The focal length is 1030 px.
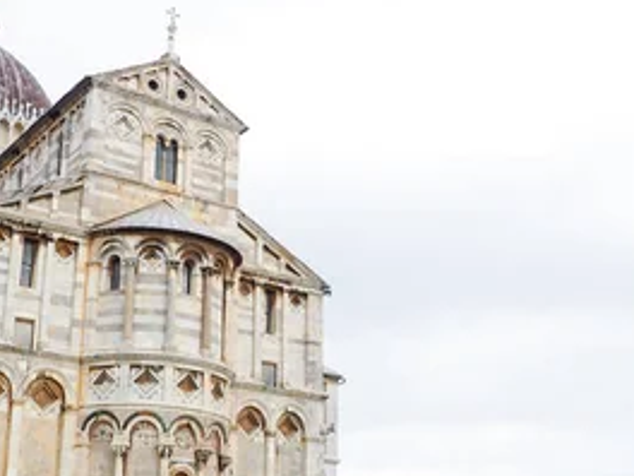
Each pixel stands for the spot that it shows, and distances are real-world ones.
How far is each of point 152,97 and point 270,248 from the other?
6.67 m

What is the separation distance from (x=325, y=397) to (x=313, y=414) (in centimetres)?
85

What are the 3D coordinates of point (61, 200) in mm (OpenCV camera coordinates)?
(-8048, -1163, 32014)

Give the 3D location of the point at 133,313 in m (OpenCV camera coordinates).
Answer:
(-5.53, 2.27, 30.59)

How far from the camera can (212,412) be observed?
30.4 metres

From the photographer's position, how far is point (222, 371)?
102ft

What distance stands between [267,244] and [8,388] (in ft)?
35.8

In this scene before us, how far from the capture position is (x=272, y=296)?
117 feet

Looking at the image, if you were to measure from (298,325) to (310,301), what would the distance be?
103 cm

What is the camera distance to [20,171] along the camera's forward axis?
38.6m

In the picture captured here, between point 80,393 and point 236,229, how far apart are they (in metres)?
8.57

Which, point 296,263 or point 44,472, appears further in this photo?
point 296,263

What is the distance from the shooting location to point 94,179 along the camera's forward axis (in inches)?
1283

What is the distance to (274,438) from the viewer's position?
3353 centimetres

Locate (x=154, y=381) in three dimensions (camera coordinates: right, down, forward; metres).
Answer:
(-4.75, 4.17, 29.75)

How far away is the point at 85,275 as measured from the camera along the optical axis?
31.5 meters

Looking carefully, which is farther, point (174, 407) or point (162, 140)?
point (162, 140)

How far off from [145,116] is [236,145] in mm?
3751

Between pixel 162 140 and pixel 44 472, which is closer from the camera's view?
pixel 44 472

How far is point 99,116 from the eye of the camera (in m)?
33.4

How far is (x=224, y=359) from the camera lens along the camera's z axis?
3205 cm
